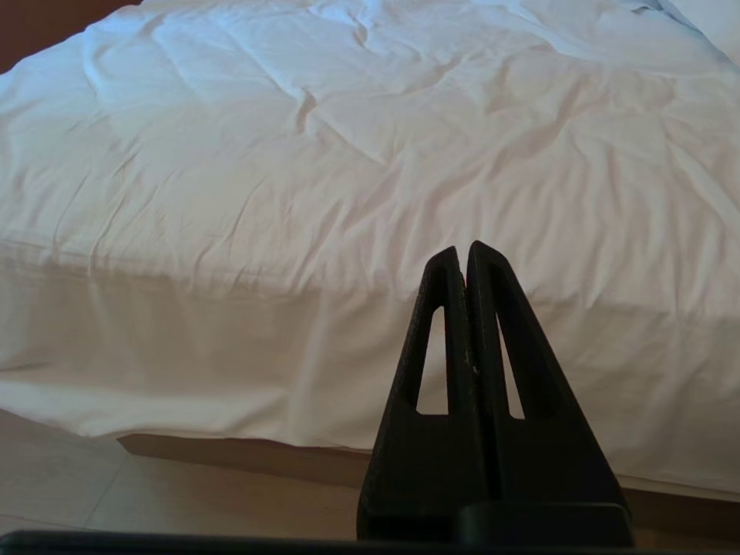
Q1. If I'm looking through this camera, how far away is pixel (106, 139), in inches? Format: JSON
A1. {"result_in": 23}

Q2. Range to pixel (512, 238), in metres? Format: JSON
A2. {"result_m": 0.42}

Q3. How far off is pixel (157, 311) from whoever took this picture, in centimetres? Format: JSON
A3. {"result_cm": 51}

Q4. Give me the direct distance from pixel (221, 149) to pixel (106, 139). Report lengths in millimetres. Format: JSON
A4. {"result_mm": 142}

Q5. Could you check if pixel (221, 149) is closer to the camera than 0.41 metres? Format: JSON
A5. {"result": false}

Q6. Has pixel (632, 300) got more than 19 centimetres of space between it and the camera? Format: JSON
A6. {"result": true}

